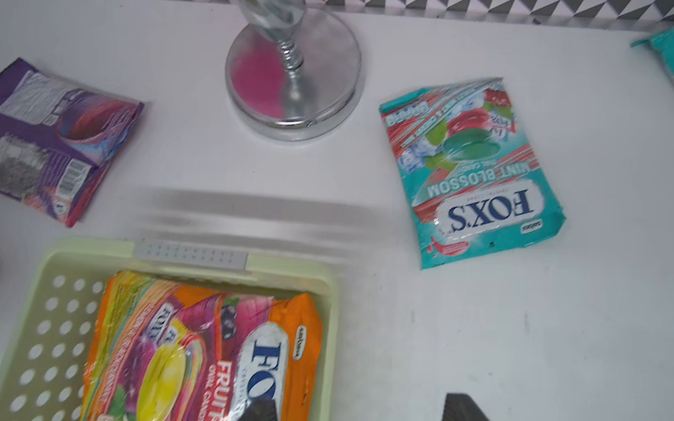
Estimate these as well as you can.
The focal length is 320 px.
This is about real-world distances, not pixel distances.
* **d(the point at (477,267), the point at (526,345)):** 70 mm.
* **more distant of the point at (374,22) / the point at (526,345):** The point at (374,22).
* **the point at (629,158) distance from viewpoint:** 311 mm.
* **straight-line distance the point at (629,158) to the point at (193,210):** 428 mm.
* **viewer distance to the point at (477,267):** 283 mm.
